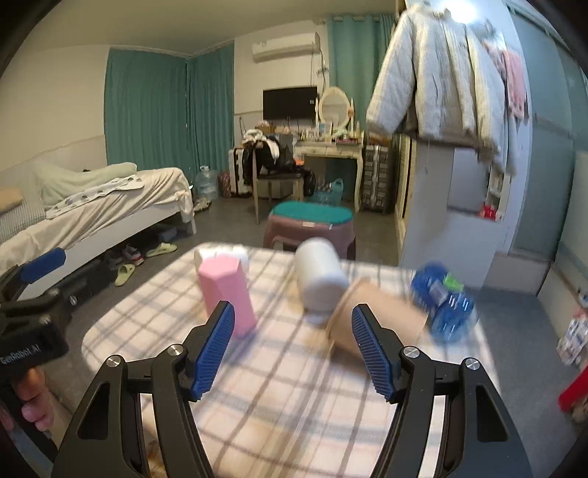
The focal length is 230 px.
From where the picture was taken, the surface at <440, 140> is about 0.77 m away.
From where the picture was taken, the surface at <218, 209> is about 2.53 m away.
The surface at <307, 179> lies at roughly 1.81 m from the camera.
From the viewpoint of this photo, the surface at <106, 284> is 1.14 m away.
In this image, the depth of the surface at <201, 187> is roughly 2.76 m.
